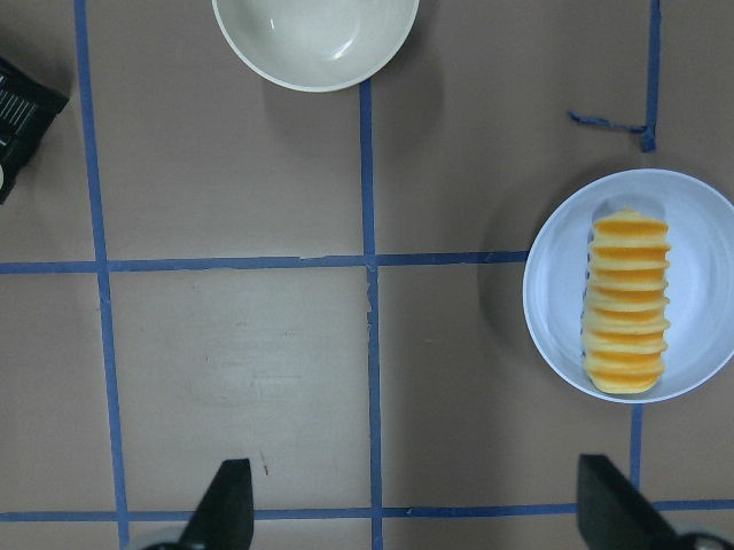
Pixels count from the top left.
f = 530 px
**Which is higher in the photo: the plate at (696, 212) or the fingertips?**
the plate at (696, 212)

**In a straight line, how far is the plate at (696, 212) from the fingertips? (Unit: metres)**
0.413

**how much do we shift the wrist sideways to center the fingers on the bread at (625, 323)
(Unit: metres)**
0.192 right

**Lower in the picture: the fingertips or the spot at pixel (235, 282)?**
the fingertips

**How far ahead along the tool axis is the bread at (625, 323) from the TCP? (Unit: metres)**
0.272

